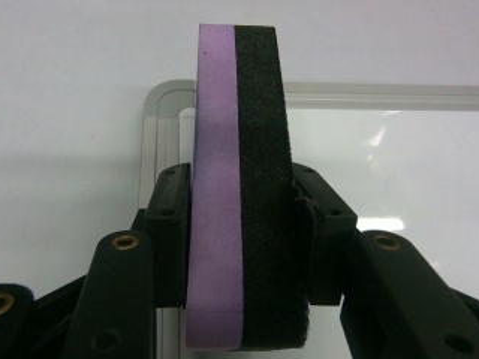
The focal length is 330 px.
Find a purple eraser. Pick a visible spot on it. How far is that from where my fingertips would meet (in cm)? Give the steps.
Where the fingertips would meet: at (234, 198), depth ≈ 11.2 cm
Purple eraser: at (214, 274), depth ≈ 7.6 cm
Forward = object depth - fingertip depth = 7.6 - 11.2 = -3.6 cm
Right of the fingertips ≈ -0.8 cm
Down from the fingertips ≈ 1.6 cm
Straight-line distance = sqrt(forward^2 + right^2 + down^2) = sqrt((-3.6)^2 + (-0.8)^2 + 1.6^2) = 4.0 cm
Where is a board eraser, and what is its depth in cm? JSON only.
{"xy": [246, 304], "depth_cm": 7.4}
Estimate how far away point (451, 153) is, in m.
0.161
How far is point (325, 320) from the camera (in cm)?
12.1
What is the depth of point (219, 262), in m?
0.077
